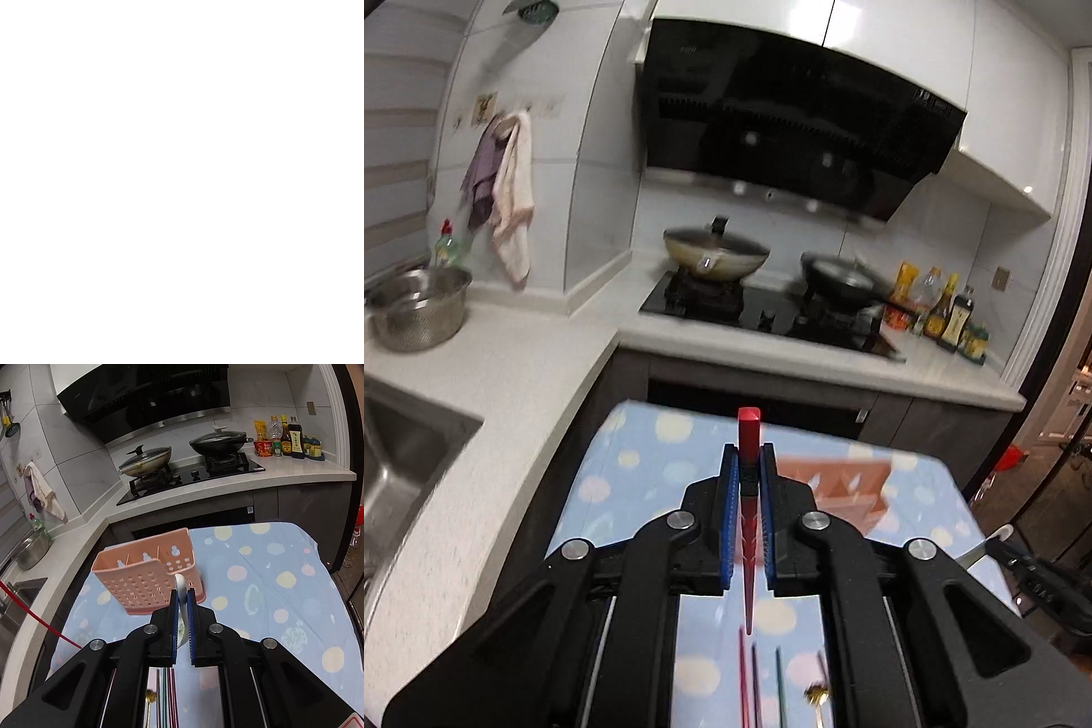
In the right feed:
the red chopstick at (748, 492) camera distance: 0.117 metres
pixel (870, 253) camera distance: 1.243 metres
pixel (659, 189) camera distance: 1.134 metres
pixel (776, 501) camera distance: 0.089 metres
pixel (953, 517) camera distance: 0.488 metres
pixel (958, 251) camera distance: 1.212 metres
